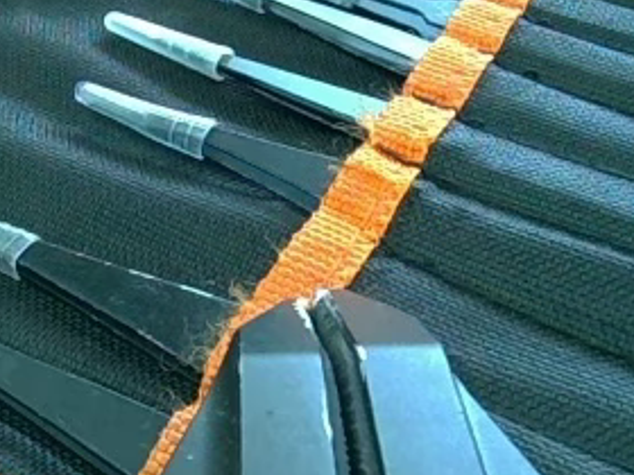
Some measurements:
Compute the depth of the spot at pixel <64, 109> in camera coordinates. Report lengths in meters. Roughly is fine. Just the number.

0.14

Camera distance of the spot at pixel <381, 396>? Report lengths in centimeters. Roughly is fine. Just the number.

7

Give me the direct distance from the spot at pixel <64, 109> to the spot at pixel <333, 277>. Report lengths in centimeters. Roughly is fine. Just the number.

5

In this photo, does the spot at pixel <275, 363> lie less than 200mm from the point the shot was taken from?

yes

